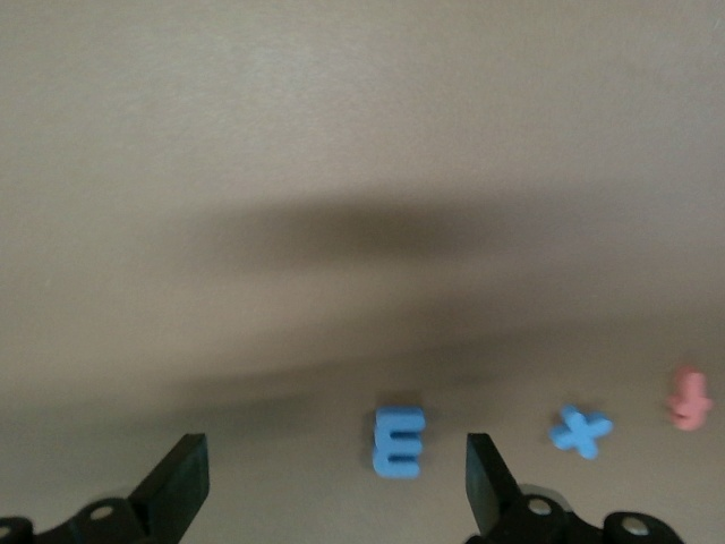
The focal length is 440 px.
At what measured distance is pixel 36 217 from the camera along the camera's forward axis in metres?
0.184

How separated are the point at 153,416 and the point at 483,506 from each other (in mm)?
161

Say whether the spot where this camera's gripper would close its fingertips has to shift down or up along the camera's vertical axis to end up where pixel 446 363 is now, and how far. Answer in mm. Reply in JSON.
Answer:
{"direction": "up", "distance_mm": 20}

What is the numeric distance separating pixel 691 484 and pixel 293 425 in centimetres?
22.9

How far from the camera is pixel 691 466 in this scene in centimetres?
24.7

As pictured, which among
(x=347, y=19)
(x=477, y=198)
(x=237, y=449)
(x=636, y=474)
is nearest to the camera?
(x=347, y=19)

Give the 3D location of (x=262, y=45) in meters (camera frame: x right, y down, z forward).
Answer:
(-0.042, -0.093, 0.175)

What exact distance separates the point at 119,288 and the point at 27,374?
6.2 cm

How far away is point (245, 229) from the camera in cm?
19.3

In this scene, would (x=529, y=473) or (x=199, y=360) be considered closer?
(x=199, y=360)

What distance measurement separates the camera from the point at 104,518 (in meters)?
0.100

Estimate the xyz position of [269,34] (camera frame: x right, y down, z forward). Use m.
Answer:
(-0.039, -0.097, 0.174)

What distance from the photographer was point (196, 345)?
0.204 m

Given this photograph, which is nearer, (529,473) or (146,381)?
(146,381)

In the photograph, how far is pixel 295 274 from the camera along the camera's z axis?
0.200m

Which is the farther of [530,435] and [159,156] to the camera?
[530,435]

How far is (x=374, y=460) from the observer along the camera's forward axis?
0.222 m

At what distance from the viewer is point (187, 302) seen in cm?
19.9

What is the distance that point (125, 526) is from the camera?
97 mm

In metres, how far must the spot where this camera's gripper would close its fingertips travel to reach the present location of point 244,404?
0.070

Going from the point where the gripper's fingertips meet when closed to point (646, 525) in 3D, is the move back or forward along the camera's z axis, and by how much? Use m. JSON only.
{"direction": "back", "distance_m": 0.071}

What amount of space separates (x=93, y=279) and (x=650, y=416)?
0.288 meters

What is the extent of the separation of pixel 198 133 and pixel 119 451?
15.9 cm

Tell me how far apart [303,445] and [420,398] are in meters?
0.065

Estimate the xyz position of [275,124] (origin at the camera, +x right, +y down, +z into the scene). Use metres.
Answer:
(-0.038, -0.064, 0.183)

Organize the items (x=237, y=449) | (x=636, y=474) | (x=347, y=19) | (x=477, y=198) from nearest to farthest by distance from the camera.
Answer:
(x=347, y=19) < (x=477, y=198) < (x=237, y=449) < (x=636, y=474)

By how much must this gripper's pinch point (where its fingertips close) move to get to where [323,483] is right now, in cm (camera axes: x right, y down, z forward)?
(-1.2, 4.6, 6.5)
